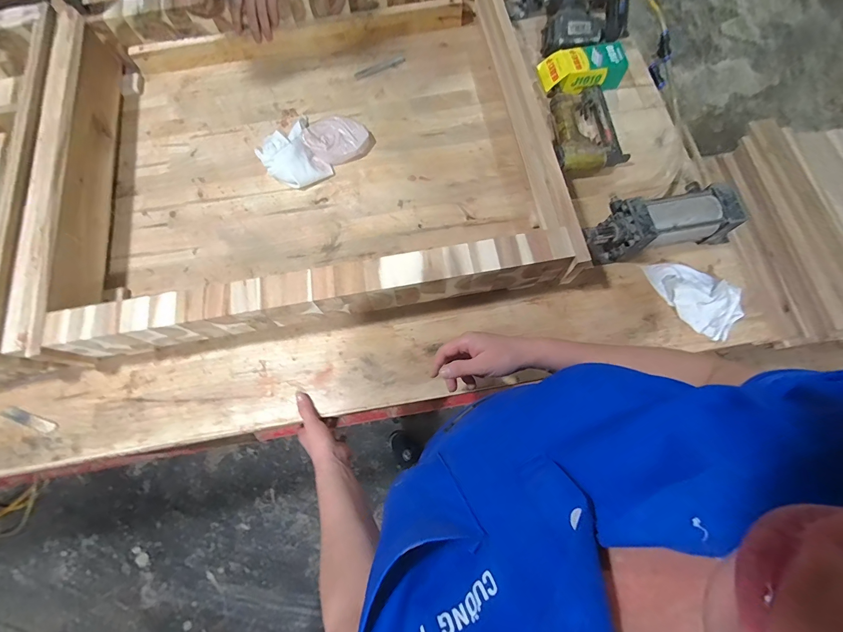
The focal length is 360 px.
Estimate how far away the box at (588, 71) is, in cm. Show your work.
Edge pixels: (537, 76), (628, 63)
Actual size ≈ 18.5 cm
Size in the image = √((628 − 537)² + (76 − 63)²) = 92 px
Distance = focal length × actual size ÷ size in the image = 360 × 18.5 ÷ 92 = 72.4 cm
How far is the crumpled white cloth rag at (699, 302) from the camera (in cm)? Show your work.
Edge pixels: (642, 267), (739, 320)
Actual size ≈ 18.5 cm
Size in the image = √((739 − 642)² + (320 − 267)²) = 111 px
Distance = focal length × actual size ÷ size in the image = 360 × 18.5 ÷ 111 = 60.0 cm
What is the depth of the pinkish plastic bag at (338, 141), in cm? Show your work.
Edge pixels: (302, 140), (375, 140)
Actual size ≈ 14.0 cm
Size in the image = 375 − 302 = 73 px
Distance = focal length × actual size ÷ size in the image = 360 × 14.0 ÷ 73 = 69.0 cm
